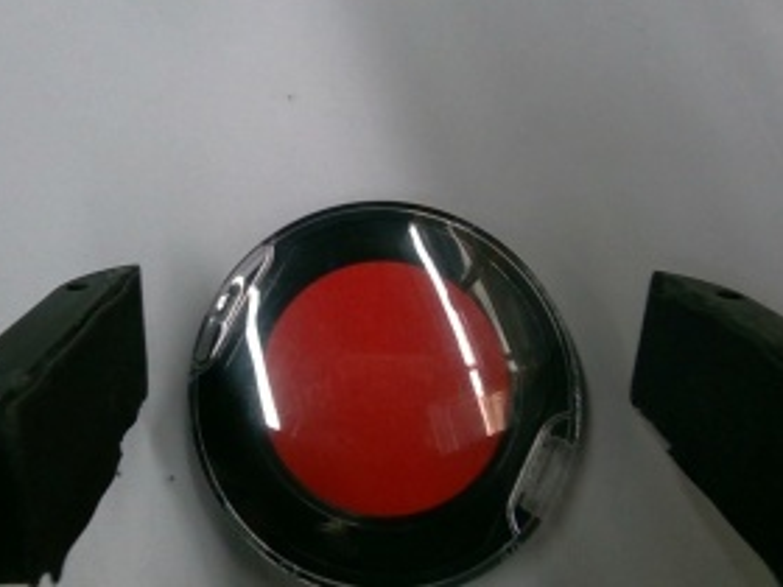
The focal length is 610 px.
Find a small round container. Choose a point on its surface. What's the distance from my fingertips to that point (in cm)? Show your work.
Where the fingertips would meet: at (377, 286), depth ~ 11.2 cm
Small round container: at (384, 381), depth ~ 9.9 cm
Forward = object depth - fingertip depth = 9.9 - 11.2 = -1.3 cm
Right of the fingertips ~ 0.0 cm
Down from the fingertips ~ 1.5 cm
Total distance = sqrt(forward**2 + right**2 + down**2) = sqrt((-1.3)**2 + 0.0**2 + 1.5**2) = 2.0 cm
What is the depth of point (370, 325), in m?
0.101
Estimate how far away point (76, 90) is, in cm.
12.3
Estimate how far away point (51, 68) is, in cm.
12.5
